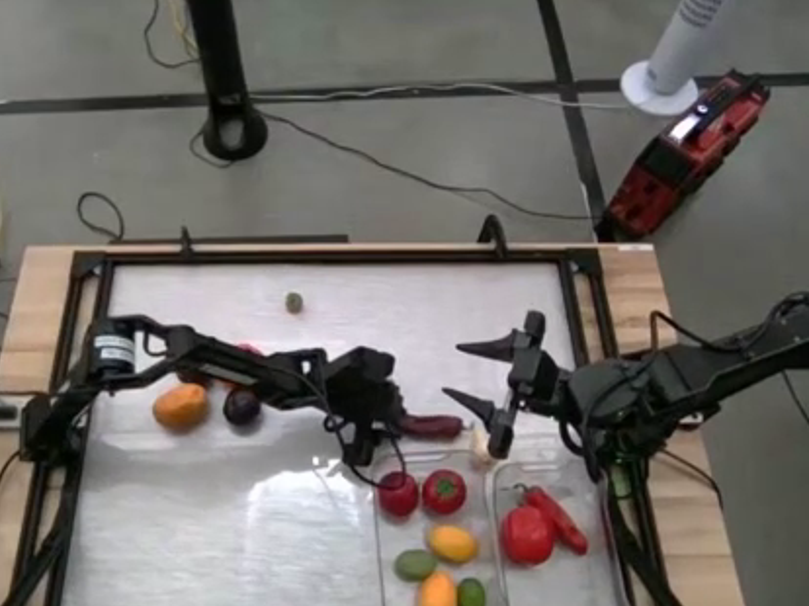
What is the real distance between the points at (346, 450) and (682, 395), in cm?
48.4
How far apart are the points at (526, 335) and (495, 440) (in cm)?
13.5
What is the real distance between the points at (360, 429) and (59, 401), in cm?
44.3
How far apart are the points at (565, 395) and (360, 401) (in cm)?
33.0
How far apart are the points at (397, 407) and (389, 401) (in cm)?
1.8
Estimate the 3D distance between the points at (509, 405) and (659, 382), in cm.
16.5
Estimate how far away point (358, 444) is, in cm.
96.6
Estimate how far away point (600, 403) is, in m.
0.629
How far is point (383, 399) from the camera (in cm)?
93.5
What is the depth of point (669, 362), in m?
0.690
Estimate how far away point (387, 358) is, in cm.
100.2
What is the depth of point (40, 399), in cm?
90.7
